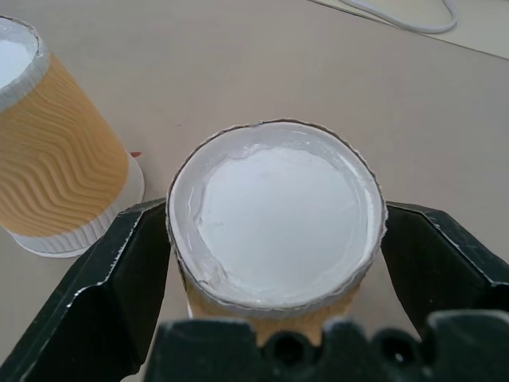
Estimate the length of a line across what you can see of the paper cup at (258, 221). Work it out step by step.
Physical size ≈ 5.1 cm
Edge pixels: (169, 188), (370, 263)
Size in the image = √((370 − 169)² + (263 − 188)²) = 215 px
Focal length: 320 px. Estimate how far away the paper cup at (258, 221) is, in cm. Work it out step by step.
Depth = focal length × physical size ÷ size in the image = 320 × 5.1 ÷ 215 = 7.6 cm
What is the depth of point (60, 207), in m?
0.13
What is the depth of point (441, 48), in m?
0.25
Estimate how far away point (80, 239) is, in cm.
15.0
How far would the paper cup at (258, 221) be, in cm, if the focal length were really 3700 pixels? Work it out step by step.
Depth = focal length × physical size ÷ size in the image = 3700 × 5.1 ÷ 215 = 87.8 cm
